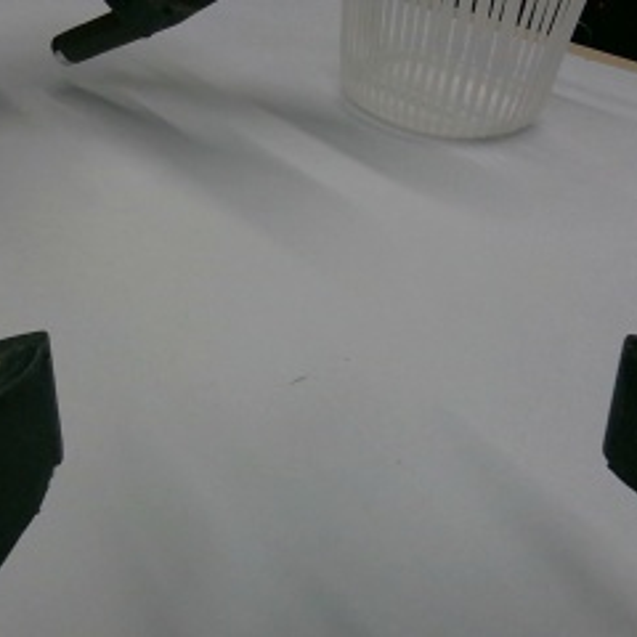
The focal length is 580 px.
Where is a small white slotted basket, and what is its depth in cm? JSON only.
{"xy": [449, 59], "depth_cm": 30.3}
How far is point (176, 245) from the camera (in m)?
0.243
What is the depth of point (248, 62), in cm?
42.0
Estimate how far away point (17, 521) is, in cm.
7.5
